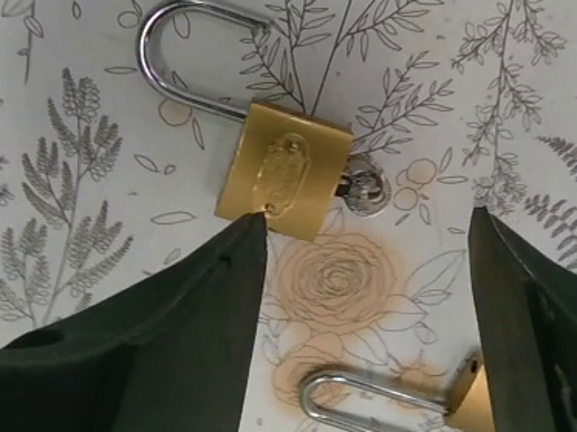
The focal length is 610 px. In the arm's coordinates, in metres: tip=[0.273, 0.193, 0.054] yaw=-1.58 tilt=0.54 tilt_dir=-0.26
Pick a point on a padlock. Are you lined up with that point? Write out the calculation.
Padlock: pixel (291, 164)
Spot straight below the gripper: (350, 167)
Error right in the image ≈ -0.018 m
Error up in the image ≈ 0.005 m
Image right, in the arm's axes = (cos(yaw), sin(yaw)) = (cos(-1.58), sin(-1.58)) = (-0.009, -1.000)
Image up, in the arm's axes = (-sin(yaw), cos(yaw)) = (1.000, -0.009)
Move = error right · image right + error up · image up = -0.018 · (-0.009, -1.000) + 0.005 · (1.000, -0.009) = (0.005, 0.018) m
Goal = tip + move = (0.273, 0.193) + (0.005, 0.018) = (0.278, 0.211) m
Length of the move = √(0.005² + 0.018²) = 0.019 m
Lined up (within 0.02 m)? 0.019 < 0.02, so yes
